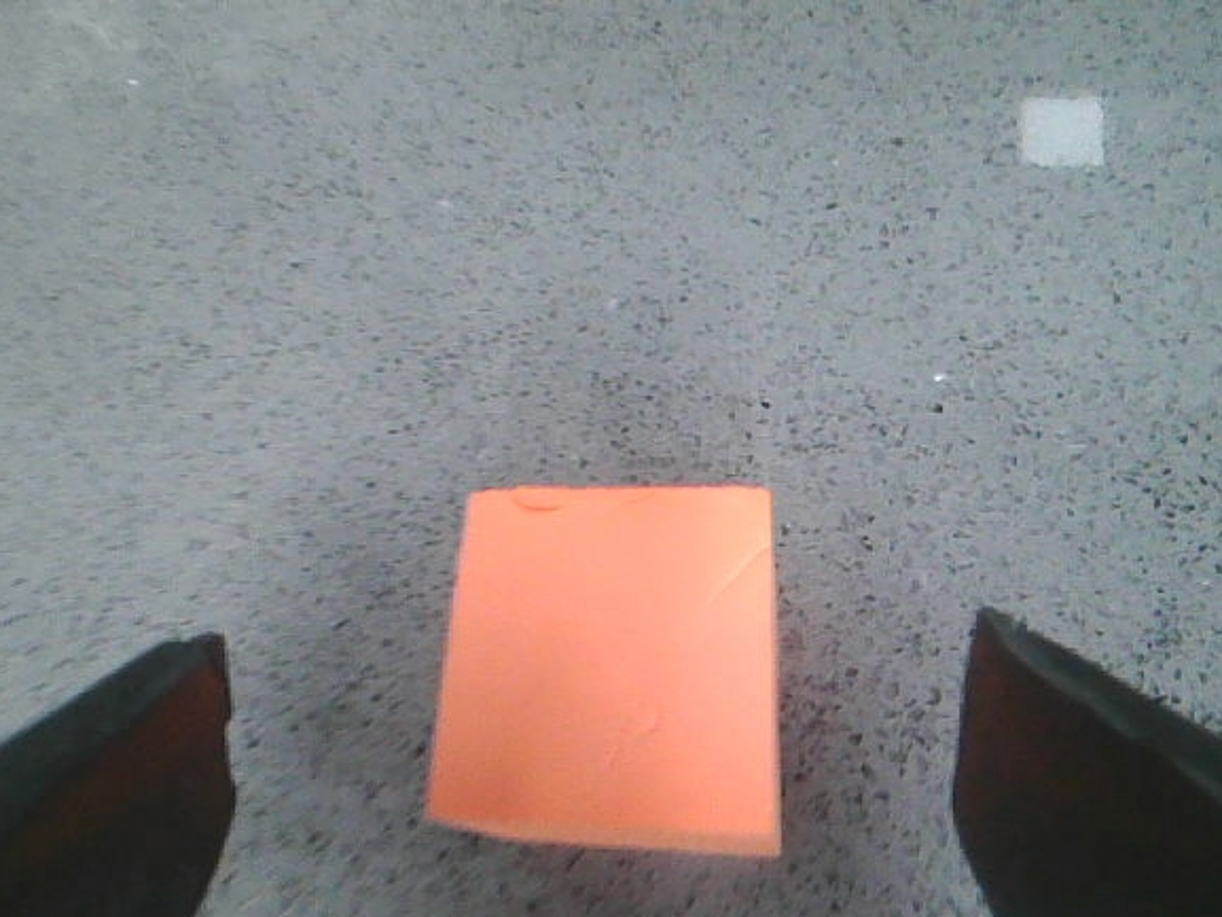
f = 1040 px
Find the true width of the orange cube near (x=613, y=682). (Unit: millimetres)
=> 57 mm wide.
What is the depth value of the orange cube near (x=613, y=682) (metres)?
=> It's roughly 0.176 m from the lens.
